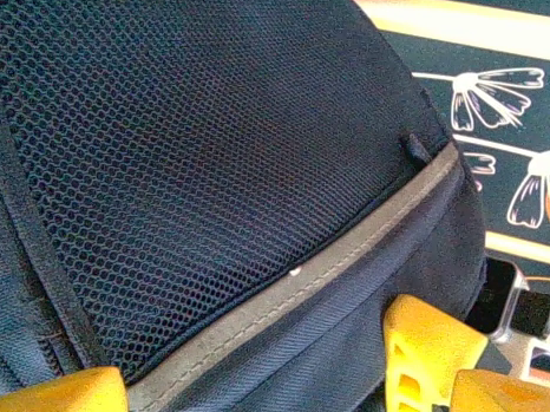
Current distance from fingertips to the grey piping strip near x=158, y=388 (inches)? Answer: 1.4
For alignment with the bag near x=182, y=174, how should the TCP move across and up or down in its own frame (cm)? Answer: left 2.8 and up 2.7
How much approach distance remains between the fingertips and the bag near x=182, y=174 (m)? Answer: 0.050
